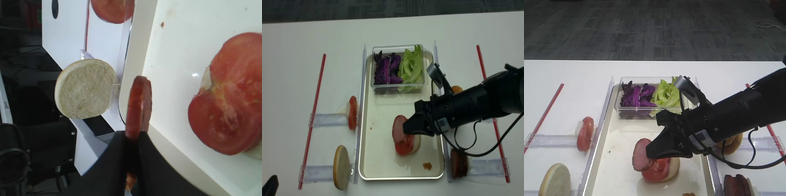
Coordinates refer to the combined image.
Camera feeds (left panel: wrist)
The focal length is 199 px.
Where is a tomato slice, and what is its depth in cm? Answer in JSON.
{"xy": [229, 115], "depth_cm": 14.5}
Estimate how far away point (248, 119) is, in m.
0.134
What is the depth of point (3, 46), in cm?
234.4
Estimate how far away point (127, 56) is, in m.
0.243
